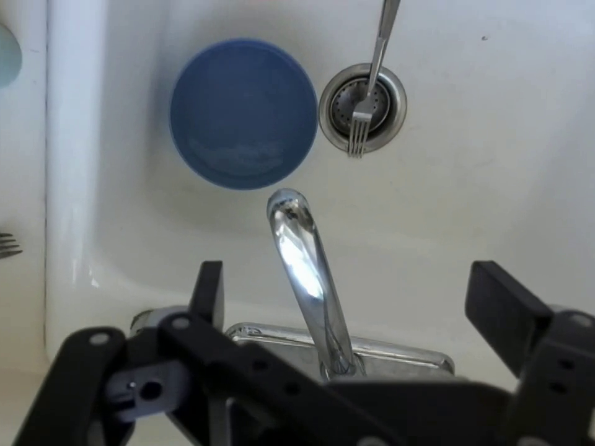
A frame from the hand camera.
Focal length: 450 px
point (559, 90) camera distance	0.605 meters
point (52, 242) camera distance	0.424 meters
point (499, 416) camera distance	0.089 meters
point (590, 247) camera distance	0.650 meters
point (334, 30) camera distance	0.555 meters
